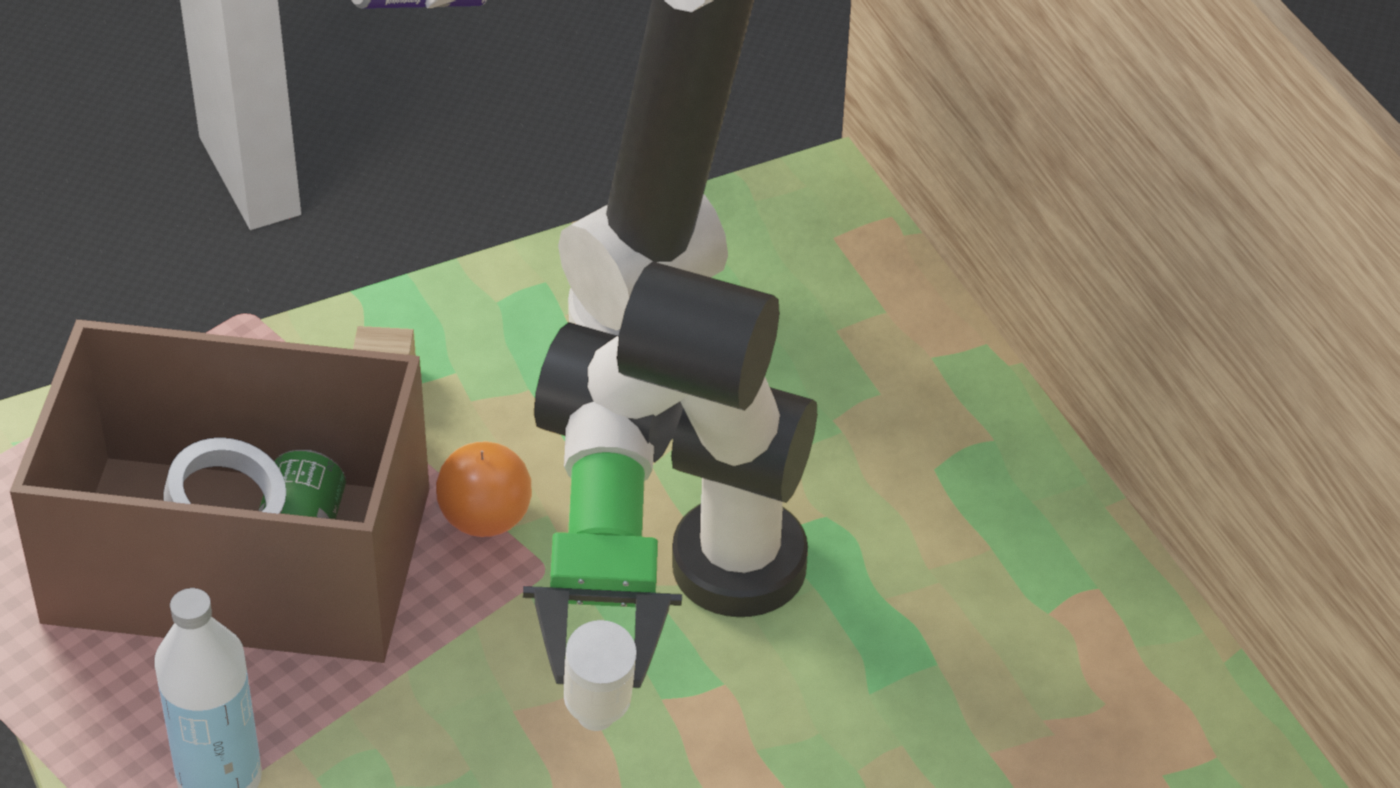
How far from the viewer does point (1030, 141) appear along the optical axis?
260.9 cm

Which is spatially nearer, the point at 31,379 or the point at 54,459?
the point at 54,459

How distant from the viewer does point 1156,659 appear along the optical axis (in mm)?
2527

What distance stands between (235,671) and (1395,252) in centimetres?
93.4

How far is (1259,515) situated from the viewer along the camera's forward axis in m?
2.434

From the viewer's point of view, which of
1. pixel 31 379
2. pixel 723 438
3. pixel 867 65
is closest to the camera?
pixel 723 438

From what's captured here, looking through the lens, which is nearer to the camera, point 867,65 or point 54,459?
point 54,459

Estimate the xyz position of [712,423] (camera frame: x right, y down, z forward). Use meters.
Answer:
(0.010, 0.023, 2.320)

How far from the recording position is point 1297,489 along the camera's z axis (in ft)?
7.750

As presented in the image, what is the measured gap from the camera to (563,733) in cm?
246.2

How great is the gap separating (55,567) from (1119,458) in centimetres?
93.2

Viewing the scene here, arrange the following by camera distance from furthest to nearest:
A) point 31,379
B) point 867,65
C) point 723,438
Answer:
1. point 31,379
2. point 867,65
3. point 723,438

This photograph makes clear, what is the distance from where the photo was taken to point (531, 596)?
7.417 feet

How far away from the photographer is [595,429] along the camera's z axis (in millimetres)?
2302

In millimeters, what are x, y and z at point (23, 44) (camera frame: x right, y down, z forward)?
(-1021, -527, 4469)

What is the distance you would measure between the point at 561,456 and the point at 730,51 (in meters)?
0.436

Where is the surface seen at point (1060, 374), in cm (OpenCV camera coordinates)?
(32.9, -1.8, 270.0)

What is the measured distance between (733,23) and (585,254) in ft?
1.165

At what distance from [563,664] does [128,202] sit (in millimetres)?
2185

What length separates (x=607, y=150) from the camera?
14.194 ft

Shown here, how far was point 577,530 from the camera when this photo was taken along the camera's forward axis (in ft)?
7.449

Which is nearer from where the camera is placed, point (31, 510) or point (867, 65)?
point (31, 510)

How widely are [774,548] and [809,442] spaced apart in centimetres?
11.2
